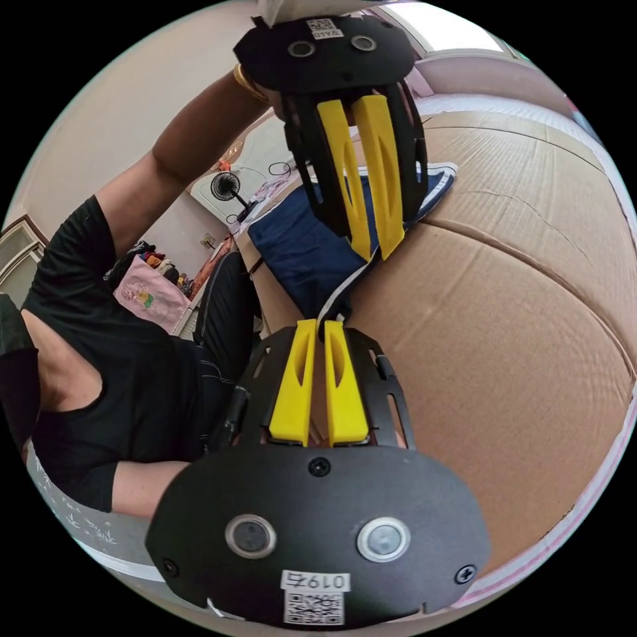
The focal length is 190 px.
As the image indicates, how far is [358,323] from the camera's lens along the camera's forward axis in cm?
34.7

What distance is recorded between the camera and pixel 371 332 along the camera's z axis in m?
0.322
